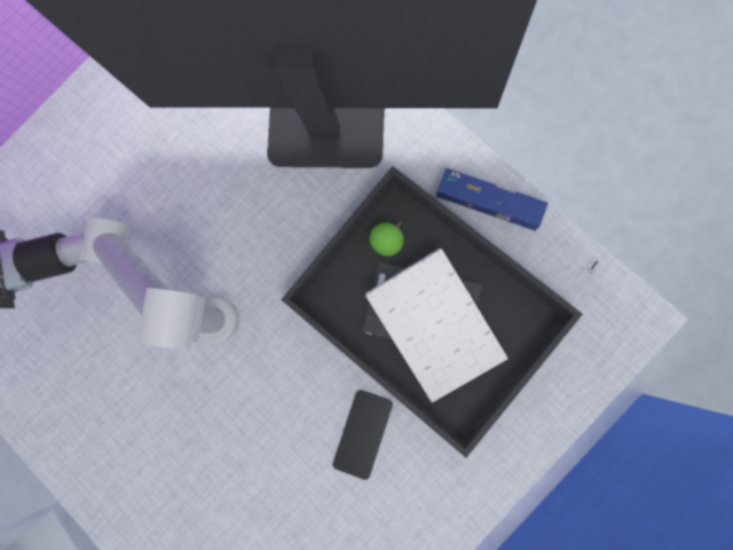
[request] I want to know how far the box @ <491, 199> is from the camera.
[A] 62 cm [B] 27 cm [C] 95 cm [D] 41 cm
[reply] C
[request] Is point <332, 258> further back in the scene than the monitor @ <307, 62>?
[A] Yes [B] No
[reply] A
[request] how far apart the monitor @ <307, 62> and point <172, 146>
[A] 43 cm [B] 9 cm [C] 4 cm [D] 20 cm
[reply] A
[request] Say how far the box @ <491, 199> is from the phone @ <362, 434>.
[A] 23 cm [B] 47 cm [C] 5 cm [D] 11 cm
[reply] B
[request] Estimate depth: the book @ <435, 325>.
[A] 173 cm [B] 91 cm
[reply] B
